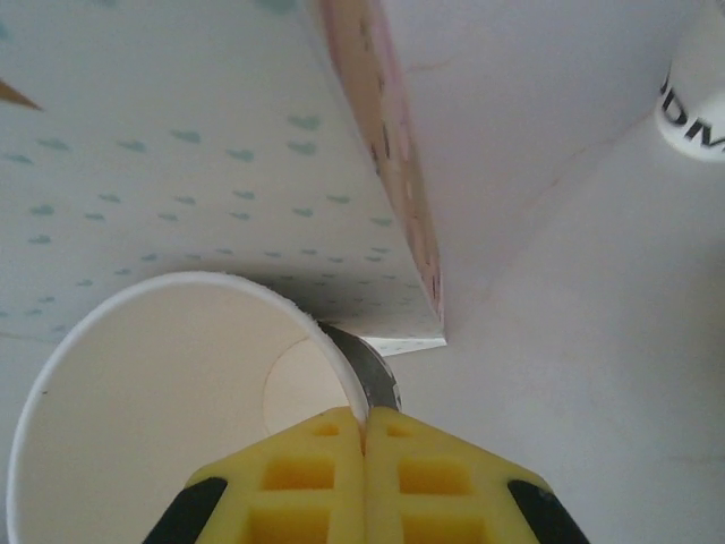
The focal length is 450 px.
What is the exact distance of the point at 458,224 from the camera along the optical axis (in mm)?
258

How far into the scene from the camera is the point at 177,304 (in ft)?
0.362

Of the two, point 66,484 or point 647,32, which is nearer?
point 66,484

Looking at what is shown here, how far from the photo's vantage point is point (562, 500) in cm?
21.0

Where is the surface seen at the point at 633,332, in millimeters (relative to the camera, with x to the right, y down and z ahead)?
(137, 30, 222)

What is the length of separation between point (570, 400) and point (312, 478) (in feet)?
0.620

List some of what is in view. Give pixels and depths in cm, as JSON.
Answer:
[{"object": "cup wall", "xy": [147, 397], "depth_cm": 12.7}]

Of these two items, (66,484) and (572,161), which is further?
(572,161)

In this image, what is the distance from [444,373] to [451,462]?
0.173 meters

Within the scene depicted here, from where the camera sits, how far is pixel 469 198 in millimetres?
261

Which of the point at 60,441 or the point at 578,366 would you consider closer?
the point at 60,441

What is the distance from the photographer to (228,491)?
0.200 ft

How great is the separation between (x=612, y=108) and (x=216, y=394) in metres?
0.258

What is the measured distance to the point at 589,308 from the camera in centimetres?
23.0

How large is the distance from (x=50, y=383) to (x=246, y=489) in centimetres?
6.8

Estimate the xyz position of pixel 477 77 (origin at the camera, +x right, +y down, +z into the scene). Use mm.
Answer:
(74, -123, 280)

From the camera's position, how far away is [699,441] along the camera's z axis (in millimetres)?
203

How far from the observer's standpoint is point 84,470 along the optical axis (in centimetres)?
11.2
